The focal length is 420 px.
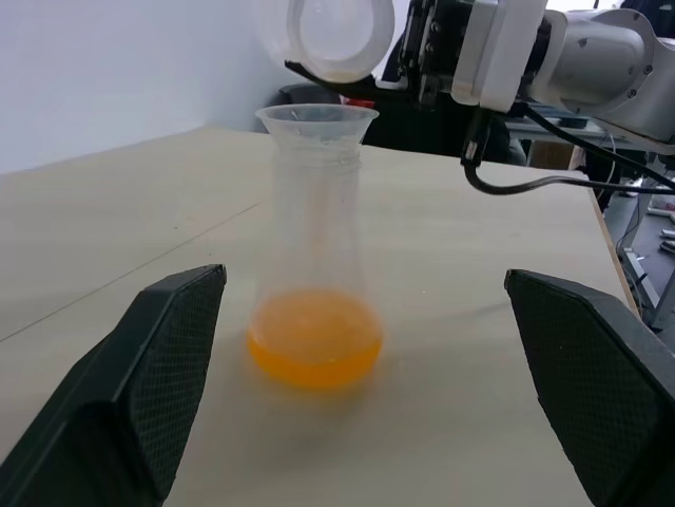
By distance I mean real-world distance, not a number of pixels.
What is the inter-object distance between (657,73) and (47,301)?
1.385 ft

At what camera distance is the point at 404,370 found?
0.798ft

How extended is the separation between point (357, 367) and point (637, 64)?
232mm

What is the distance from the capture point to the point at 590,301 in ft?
0.241

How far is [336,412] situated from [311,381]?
0.023 meters

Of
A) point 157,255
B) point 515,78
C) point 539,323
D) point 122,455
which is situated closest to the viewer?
point 122,455

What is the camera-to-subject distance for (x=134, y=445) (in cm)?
6.1

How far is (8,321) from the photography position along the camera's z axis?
10.97 inches

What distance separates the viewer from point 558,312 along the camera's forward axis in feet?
0.263

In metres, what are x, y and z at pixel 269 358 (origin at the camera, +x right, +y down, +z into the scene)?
(-0.039, 0.059, 0.236)

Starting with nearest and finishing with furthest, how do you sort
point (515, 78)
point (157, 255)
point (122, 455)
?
point (122, 455) → point (515, 78) → point (157, 255)

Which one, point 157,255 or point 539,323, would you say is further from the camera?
point 157,255

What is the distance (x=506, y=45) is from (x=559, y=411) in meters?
0.178

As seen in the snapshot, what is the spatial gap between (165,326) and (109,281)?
30.3 cm

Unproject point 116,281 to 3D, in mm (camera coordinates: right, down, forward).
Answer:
(-176, 21, 329)

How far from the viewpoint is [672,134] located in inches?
9.44

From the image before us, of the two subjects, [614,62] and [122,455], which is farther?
[614,62]

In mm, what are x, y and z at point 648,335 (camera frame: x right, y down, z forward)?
(50, 13, 66)

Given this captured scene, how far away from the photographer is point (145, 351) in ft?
0.204

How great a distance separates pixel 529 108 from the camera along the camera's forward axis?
26.3cm

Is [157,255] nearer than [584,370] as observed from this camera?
No

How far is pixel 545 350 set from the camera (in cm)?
8.3

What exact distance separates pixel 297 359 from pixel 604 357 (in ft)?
0.599
